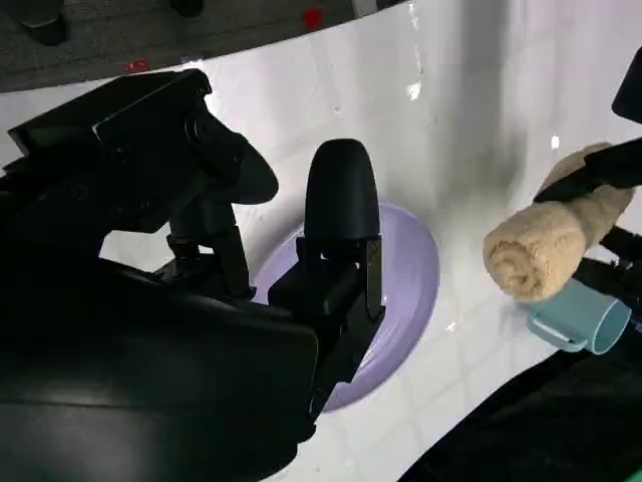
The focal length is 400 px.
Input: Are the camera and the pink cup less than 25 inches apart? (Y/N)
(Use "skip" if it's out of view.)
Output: skip
Input: What's the camera depth reading for the plate? (Use "skip" if it's out of view.)
Output: Roughly 15.5 inches from the viewpoint.
Input: What is the depth value of the towel? (Use "skip" if it's out of view.)
Output: It's roughly 10.8 inches from the lens.
Input: Please report the distance between the lens and pixel (x=488, y=96).
Output: 14.6 inches, roughly.
Input: What is the distance between the camera and pixel (x=522, y=18)?
Output: 14.1 inches.
